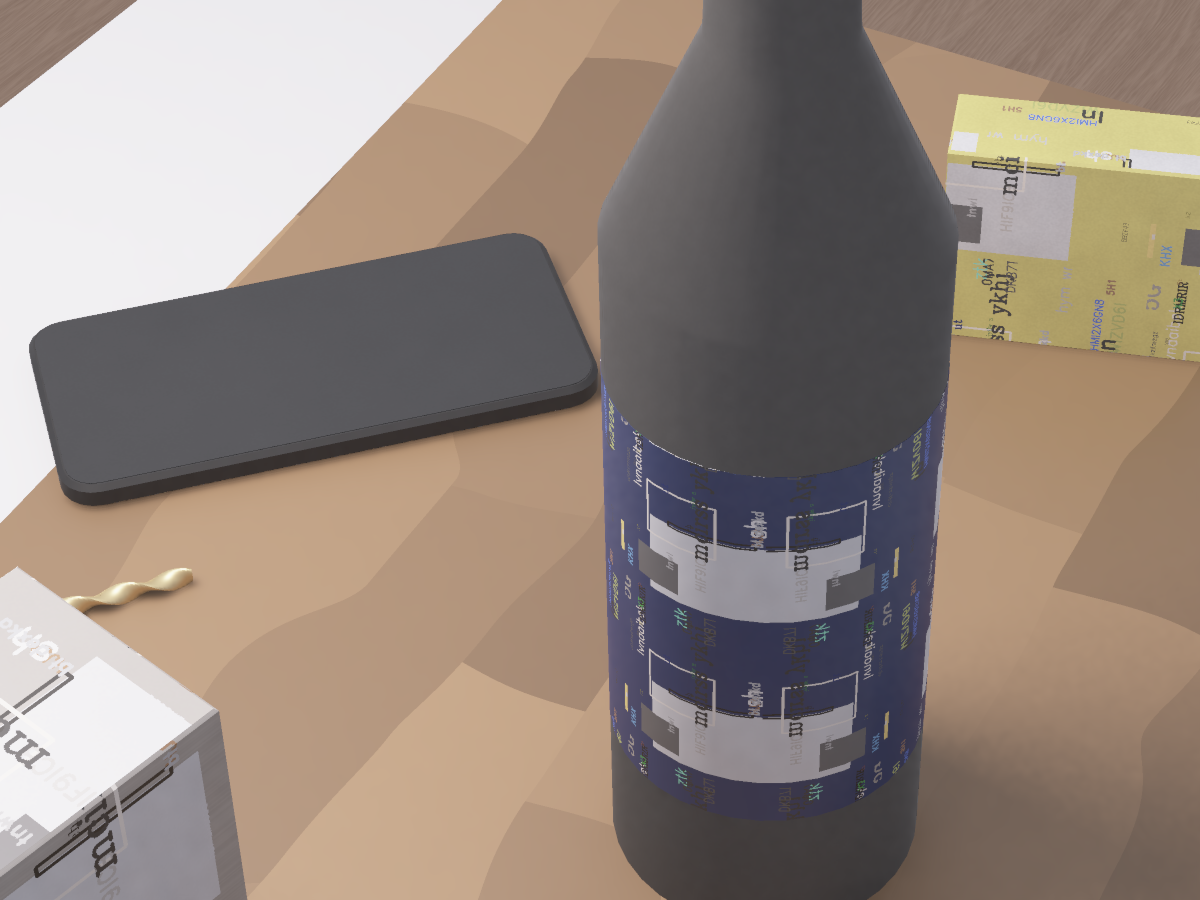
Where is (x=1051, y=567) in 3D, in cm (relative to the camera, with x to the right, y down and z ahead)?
(12.1, 3.2, 85.8)

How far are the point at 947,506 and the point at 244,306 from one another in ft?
0.70

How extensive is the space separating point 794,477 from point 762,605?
3.9 cm

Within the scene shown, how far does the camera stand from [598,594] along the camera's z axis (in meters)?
0.85

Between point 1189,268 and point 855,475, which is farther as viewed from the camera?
point 1189,268

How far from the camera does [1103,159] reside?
87.9 centimetres

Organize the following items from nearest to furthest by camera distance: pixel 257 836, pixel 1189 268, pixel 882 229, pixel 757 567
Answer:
1. pixel 882 229
2. pixel 757 567
3. pixel 257 836
4. pixel 1189 268

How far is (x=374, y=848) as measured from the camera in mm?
791

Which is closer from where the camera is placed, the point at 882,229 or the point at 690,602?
the point at 882,229

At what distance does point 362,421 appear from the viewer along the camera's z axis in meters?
0.89

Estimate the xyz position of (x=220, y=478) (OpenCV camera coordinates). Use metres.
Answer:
(-0.106, 0.008, 0.886)

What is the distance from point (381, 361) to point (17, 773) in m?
0.28

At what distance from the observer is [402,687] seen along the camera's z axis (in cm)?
83.0

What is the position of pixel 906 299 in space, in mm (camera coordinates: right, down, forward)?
(62, -31, 649)

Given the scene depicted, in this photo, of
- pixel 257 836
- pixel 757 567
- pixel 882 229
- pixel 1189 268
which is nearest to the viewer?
pixel 882 229

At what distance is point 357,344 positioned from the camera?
91.8cm

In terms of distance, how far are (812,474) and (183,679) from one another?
233 millimetres

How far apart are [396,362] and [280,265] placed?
0.07m

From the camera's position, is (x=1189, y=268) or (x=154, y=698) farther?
(x=1189, y=268)

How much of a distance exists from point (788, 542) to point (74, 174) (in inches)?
15.28

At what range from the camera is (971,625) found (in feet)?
2.76

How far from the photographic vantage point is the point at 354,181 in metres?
0.99

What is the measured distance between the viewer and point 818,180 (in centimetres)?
63.2
